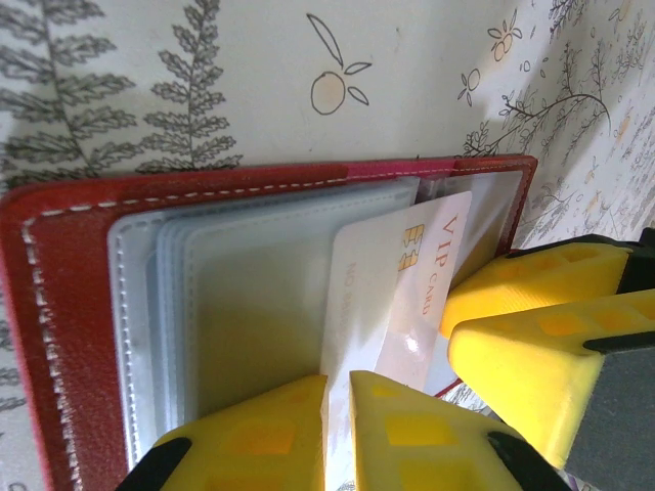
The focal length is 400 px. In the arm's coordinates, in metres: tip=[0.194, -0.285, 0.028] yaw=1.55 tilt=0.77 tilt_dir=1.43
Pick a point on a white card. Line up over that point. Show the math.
White card: pixel (387, 256)
Spot straight below the gripper: (322, 378)
Offset right in the picture ≈ 0.023 m
Offset up in the picture ≈ 0.024 m
Picture right, in the arm's axes = (cos(yaw), sin(yaw)) = (cos(1.55), sin(1.55)) = (0.021, 1.000)
Picture up, in the arm's axes = (-sin(yaw), cos(yaw)) = (-1.000, 0.021)
Move = offset right · picture right + offset up · picture up = 0.023 · (0.021, 1.000) + 0.024 · (-1.000, 0.021) = (-0.024, 0.024) m
Target = tip + move = (0.194, -0.285) + (-0.024, 0.024) = (0.170, -0.261) m
Distance to move = √((-0.024)² + 0.024²) = 0.034 m
Lined up to begin with (within 0.02 m)? 0.034 ≥ 0.02, so no
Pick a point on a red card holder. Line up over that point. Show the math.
Red card holder: pixel (55, 224)
Spot straight below the gripper: (322, 378)
Offset right in the picture ≈ -0.038 m
Offset up in the picture ≈ 0.054 m
Picture right, in the arm's axes = (cos(yaw), sin(yaw)) = (cos(1.55), sin(1.55)) = (0.021, 1.000)
Picture up, in the arm's axes = (-sin(yaw), cos(yaw)) = (-1.000, 0.021)
Move = offset right · picture right + offset up · picture up = -0.038 · (0.021, 1.000) + 0.054 · (-1.000, 0.021) = (-0.055, -0.037) m
Target = tip + move = (0.194, -0.285) + (-0.055, -0.037) = (0.139, -0.322) m
Distance to move = √((-0.055)² + (-0.037)²) = 0.066 m
Lined up to begin with (within 0.02 m)? 0.066 ≥ 0.02, so no
